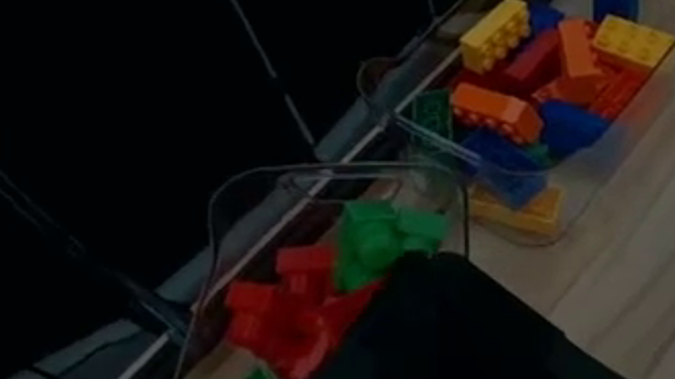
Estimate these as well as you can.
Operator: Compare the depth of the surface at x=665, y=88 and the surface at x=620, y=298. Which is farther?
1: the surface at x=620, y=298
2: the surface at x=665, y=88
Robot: 2
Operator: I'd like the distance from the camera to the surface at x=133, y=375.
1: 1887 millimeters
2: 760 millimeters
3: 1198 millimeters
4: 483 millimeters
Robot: 4
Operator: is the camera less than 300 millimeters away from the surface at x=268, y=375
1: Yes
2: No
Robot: 2
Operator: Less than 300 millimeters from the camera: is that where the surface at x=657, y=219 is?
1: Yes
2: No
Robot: 2
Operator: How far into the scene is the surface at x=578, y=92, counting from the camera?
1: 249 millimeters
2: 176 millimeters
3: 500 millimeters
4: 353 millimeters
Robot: 3
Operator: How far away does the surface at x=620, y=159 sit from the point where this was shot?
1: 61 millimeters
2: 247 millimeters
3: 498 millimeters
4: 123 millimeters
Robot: 3
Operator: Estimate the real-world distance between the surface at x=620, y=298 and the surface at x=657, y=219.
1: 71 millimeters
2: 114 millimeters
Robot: 1
